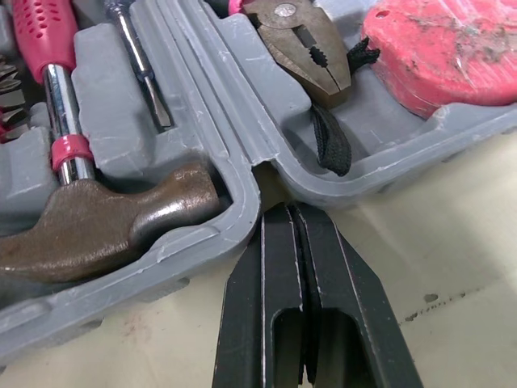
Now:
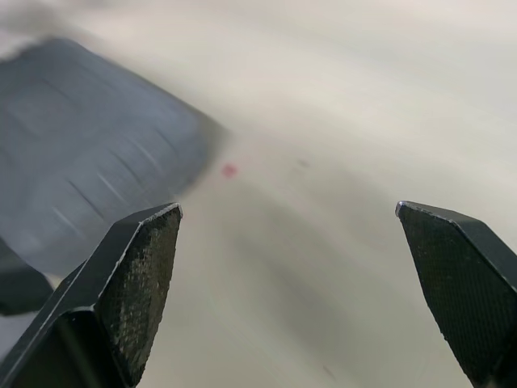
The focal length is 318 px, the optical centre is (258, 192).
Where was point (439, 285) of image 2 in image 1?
on the gripper
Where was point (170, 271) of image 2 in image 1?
on the gripper
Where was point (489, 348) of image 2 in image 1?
on the gripper
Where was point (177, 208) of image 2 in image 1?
on the gripper
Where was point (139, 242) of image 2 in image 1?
on the gripper
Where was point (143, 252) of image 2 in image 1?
on the gripper
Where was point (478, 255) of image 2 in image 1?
on the gripper
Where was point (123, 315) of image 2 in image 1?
on the gripper
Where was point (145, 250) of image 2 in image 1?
on the gripper
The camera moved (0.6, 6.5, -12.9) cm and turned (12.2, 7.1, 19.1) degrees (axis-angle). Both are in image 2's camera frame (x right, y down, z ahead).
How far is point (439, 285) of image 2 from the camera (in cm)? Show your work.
Same point in image 1: it moves with the camera, so can't triangulate
Depth: about 7.7 cm
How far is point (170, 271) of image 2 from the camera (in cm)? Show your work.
Same point in image 1: it moves with the camera, so can't triangulate
Depth: about 8.8 cm
